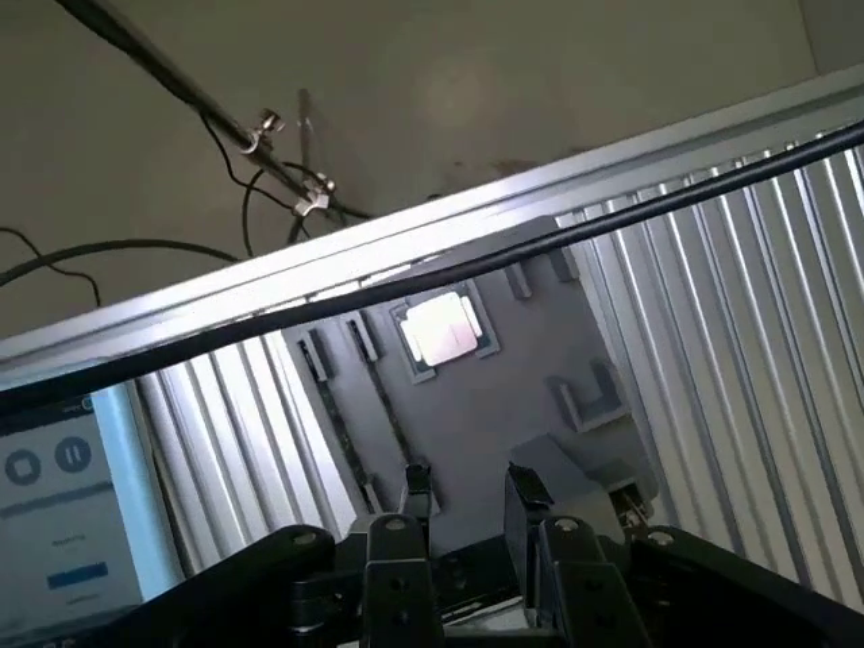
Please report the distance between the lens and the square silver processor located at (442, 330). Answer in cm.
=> 35.7 cm.
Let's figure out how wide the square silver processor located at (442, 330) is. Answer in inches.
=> About 1.9 in across.
